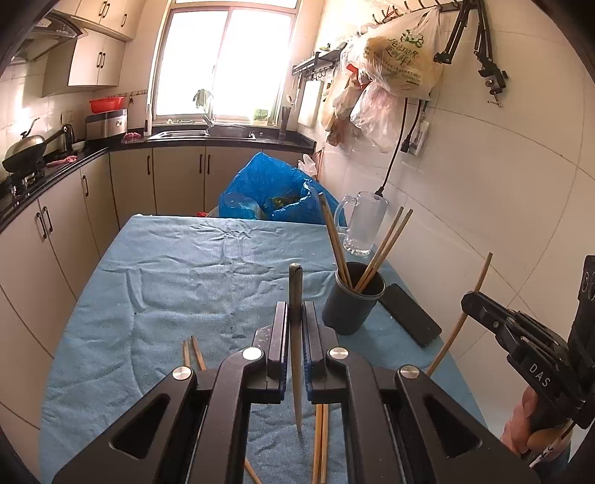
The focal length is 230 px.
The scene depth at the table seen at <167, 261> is 42.3 centimetres.
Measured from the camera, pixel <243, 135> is 143.3 centimetres away.
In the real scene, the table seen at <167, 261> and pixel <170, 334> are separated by 18.2 centimetres, point to point.
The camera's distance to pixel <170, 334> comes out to 29.4 centimetres.
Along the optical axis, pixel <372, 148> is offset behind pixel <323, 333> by 72.9 centimetres.
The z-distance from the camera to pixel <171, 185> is 134.4 centimetres.
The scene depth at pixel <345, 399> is 6.4 centimetres.
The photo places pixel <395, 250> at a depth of 71.6 centimetres.
